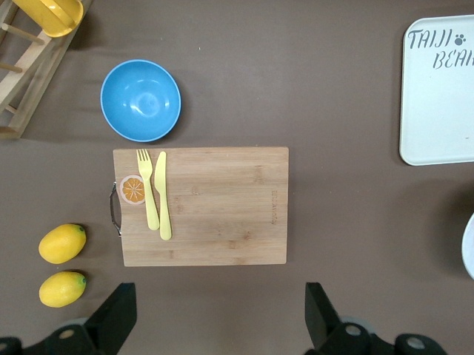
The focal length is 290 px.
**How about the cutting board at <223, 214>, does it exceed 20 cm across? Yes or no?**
yes

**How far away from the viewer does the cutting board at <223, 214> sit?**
561 mm

